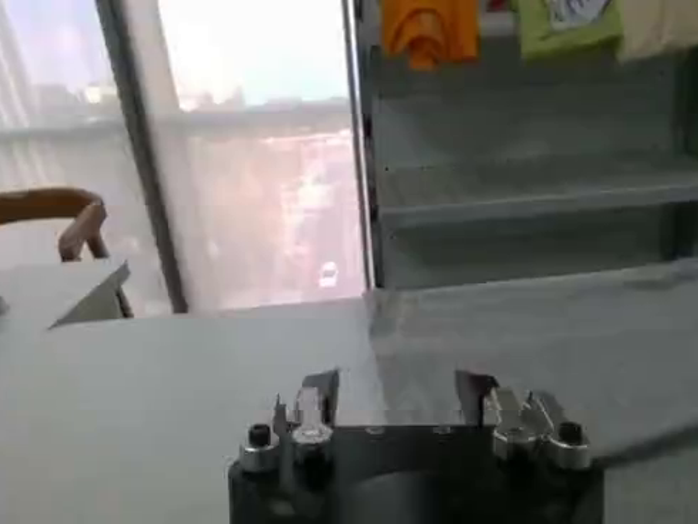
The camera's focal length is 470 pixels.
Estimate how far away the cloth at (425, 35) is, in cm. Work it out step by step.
Physical span ~ 17.9 cm
Edges: (382, 35), (477, 35)
Span in pixels = 477 - 382 = 95 px
Depth = focal length * physical span / span in pixels = 470 * 17.9 / 95 = 88.6 cm
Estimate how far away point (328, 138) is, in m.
1.496
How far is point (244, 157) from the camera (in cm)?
152.4
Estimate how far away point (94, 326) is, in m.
0.463
